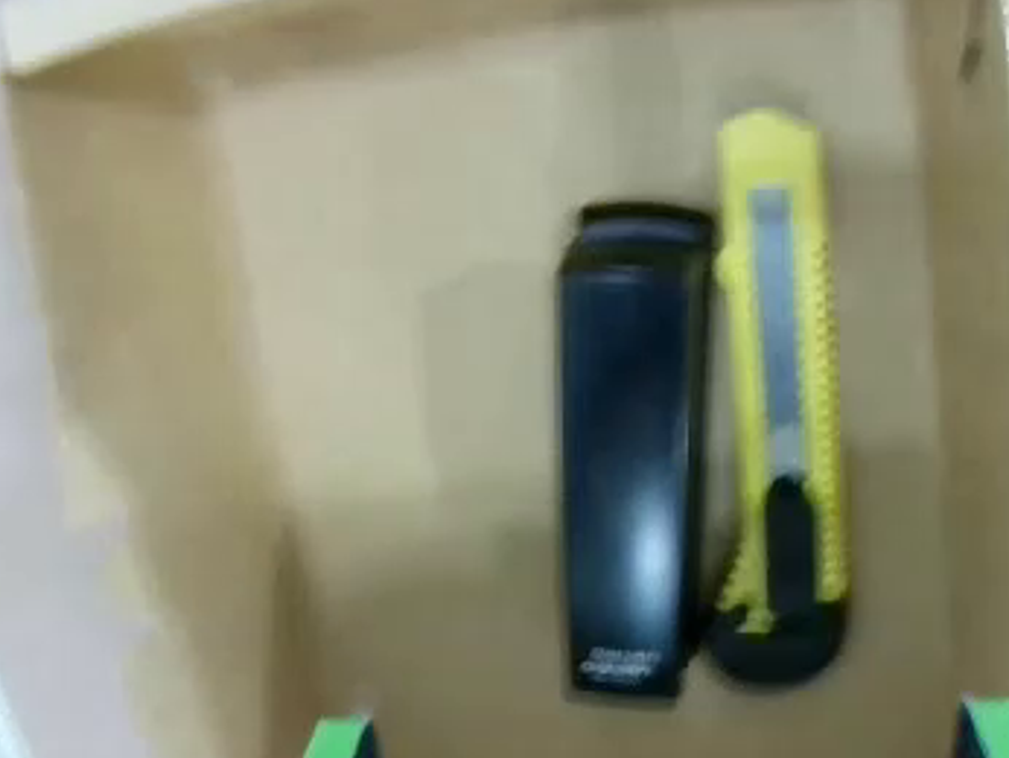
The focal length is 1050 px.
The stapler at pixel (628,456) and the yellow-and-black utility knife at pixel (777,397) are 4.3 cm apart.
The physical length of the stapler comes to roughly 11.8 cm.
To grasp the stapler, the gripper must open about 3.2 cm.
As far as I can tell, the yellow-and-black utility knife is 25.4 cm from the camera.
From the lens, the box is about 22.0 cm away.
